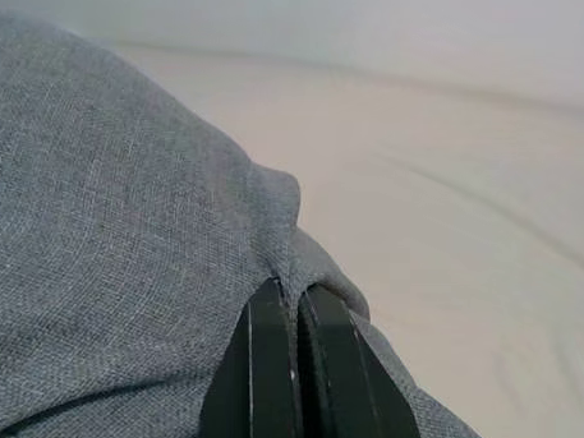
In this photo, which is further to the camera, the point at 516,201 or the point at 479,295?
the point at 516,201

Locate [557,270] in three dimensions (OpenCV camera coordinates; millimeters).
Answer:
(303, 59, 619)

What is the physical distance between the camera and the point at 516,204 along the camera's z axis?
27.93 inches

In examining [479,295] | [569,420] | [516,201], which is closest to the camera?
[569,420]

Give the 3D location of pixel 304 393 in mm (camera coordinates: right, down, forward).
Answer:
(2, 28, 83)

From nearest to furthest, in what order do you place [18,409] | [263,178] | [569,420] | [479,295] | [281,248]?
[18,409] → [281,248] → [263,178] → [569,420] → [479,295]

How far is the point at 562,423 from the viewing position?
1.533 ft

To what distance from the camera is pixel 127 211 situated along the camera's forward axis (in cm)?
10.7

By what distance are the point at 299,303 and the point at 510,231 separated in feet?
2.066

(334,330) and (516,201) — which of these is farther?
(516,201)

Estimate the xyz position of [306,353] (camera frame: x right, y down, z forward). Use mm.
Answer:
(2, 22, 86)

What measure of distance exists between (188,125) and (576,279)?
23.51 inches

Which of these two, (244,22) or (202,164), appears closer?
(202,164)

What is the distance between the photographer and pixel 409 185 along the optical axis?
0.723 meters

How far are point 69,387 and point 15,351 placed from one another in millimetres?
11

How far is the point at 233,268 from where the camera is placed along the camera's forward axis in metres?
0.111

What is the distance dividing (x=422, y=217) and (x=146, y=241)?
0.598 meters

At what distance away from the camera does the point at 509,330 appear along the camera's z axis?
1.783 ft

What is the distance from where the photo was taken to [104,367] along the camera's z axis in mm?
90

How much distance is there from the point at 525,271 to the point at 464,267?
0.070 m

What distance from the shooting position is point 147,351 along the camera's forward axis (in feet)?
0.309

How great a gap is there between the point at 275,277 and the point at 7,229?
0.054 m

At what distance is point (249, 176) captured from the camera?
135 millimetres
